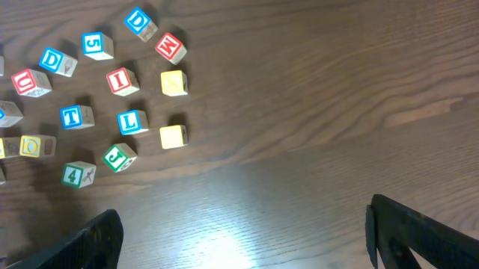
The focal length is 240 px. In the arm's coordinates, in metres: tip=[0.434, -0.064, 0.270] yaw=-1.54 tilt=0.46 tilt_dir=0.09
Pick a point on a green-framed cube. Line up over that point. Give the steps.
Green-framed cube: at (120, 156)
Going straight down, the gripper lands at: (243, 162)
Gap right in the image ≈ -0.178 m
Gap up in the image ≈ 0.009 m
Image right, in the arm's axes = (cos(yaw), sin(yaw)) = (cos(-1.54), sin(-1.54)) = (0.031, -1.000)
Image up, in the arm's axes = (-sin(yaw), cos(yaw)) = (1.000, 0.031)
Move = gap right × image right + gap up × image up = -0.178 × (0.031, -1.000) + 0.009 × (1.000, 0.031) = (0.003, 0.178) m
New position = tip + move = (0.434, -0.064) + (0.003, 0.178) = (0.437, 0.114) m
Length of the move = √(0.003² + 0.178²) = 0.178 m
Lined up before moving (within 0.02 m)? 0.178 ≥ 0.02, so no
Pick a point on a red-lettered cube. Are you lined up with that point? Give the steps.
Red-lettered cube: at (31, 81)
Going straight down, the gripper lands at: (243, 162)
Gap right in the image ≈ -0.312 m
Gap up in the image ≈ 0.119 m
Image right, in the arm's axes = (cos(yaw), sin(yaw)) = (cos(-1.54), sin(-1.54)) = (0.031, -1.000)
Image up, in the arm's axes = (-sin(yaw), cos(yaw)) = (1.000, 0.031)
Move = gap right × image right + gap up × image up = -0.312 × (0.031, -1.000) + 0.119 × (1.000, 0.031) = (0.109, 0.316) m
New position = tip + move = (0.434, -0.064) + (0.109, 0.316) = (0.543, 0.252) m
Length of the move = √(0.109² + 0.316²) = 0.334 m
Lined up (within 0.02 m)? 0.334 ≥ 0.02, so no
